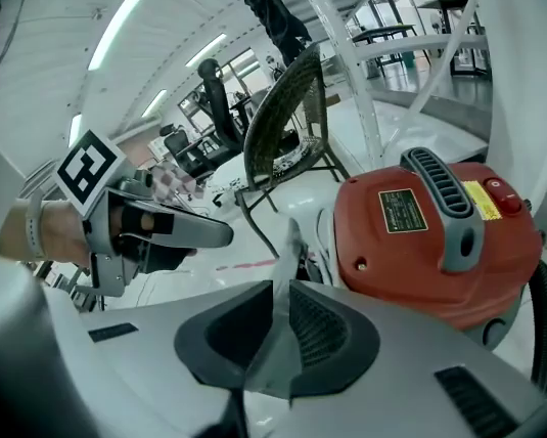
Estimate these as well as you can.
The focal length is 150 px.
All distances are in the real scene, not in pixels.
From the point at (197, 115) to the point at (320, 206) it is 5.273 metres.
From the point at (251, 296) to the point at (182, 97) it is 5.773 metres.
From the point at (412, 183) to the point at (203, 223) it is 0.236 metres.
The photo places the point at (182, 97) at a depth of 3.548 metres.
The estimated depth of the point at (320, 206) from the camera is 0.802 metres.
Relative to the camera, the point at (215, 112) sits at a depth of 0.926 metres.
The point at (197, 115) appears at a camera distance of 4.040 metres.
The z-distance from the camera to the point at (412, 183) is 0.139 metres.
